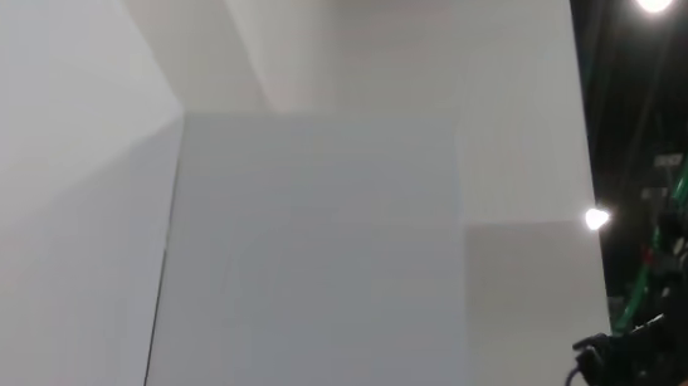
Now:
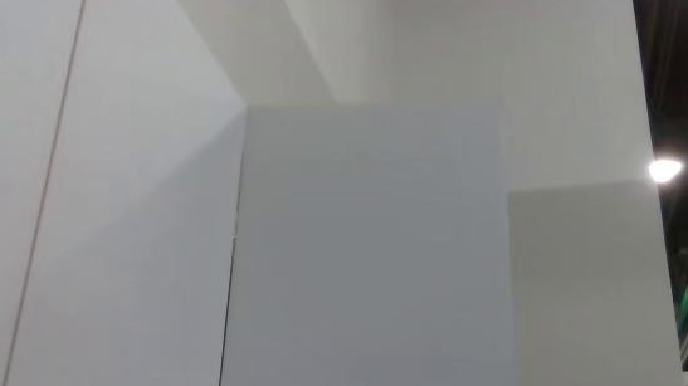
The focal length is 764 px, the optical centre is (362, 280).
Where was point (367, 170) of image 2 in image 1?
[314, 185]
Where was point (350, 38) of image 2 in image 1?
[295, 60]
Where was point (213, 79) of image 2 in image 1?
[148, 77]
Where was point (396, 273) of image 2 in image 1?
[342, 296]
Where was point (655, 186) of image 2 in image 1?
[596, 226]
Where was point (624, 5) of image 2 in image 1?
[567, 48]
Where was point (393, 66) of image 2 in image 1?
[336, 94]
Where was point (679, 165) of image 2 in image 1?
[608, 214]
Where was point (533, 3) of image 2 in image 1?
[479, 41]
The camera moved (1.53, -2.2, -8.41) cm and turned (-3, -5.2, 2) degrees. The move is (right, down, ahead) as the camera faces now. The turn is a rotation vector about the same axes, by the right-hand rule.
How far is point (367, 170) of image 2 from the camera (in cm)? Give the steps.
In image 1: (314, 185)
Lens distortion: small
Corrected for the turn = (314, 185) rotated by (3, 5.2, -2) degrees = (379, 145)
Shift in y = 145 − 170 = -25 px
Pixels from centre = 145 − 280 = -135 px
Depth = (focal length × move down − pixels from centre × move ahead) / shift = (764 × (-2.2) − (-135) × (-8.41)) / (-25) = (-1680.8 − 1135.35) / (-25) = -2816.15 / (-25) = 112.6 cm
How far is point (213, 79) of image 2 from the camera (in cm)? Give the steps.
In image 1: (148, 77)
Lens distortion: small
Corrected for the turn = (148, 77) rotated by (3, 5.2, -2) degrees = (211, 45)
Shift in y = 45 − 79 = -34 px
Pixels from centre = 45 − 280 = -235 px
Depth = (focal length × move down − pixels from centre × move ahead) / shift = (764 × (-2.2) − (-235) × (-8.41)) / (-34) = (-1680.8 − 1976.35) / (-34) = -3657.15 / (-34) = 107.6 cm
